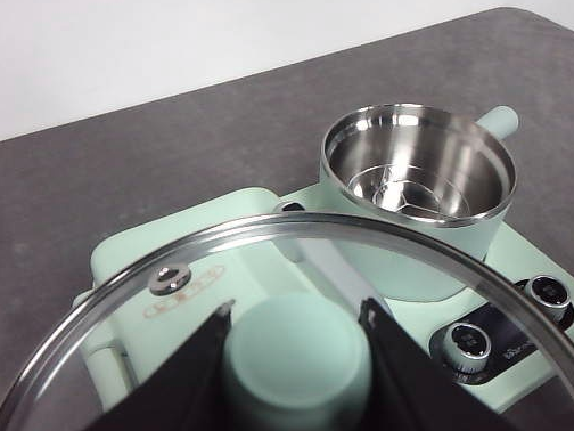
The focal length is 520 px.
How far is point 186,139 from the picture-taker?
0.669 m

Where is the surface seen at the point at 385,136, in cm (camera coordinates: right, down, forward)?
(9.4, -7.6, 48.8)

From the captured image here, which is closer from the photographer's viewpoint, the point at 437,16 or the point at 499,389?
the point at 499,389

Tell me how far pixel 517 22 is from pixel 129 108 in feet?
2.344

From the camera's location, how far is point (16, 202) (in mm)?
578

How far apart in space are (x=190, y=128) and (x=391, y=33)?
422 millimetres

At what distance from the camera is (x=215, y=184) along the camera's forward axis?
604 mm

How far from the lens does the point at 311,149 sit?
656 mm

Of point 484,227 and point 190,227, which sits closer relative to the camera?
point 484,227

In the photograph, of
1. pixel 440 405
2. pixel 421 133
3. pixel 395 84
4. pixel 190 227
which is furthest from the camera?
pixel 395 84

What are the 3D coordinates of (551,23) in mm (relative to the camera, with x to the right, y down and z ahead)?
(494, -358, 948)

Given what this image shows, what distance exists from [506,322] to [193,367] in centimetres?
35.5

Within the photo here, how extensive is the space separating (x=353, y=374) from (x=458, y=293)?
1.176 ft

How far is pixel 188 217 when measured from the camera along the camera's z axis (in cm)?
44.6

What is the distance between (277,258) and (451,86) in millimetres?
647

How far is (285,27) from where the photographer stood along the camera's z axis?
2.531 feet

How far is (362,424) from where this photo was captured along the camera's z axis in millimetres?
97

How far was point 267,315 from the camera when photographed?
108 mm

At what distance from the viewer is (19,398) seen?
0.148m

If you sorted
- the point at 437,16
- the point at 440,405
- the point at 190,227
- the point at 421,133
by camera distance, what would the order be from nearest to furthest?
the point at 440,405
the point at 190,227
the point at 421,133
the point at 437,16

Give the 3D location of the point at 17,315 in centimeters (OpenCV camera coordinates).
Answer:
(-24.0, 8.9, 47.3)

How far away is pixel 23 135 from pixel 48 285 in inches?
10.46

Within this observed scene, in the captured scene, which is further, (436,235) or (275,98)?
(275,98)
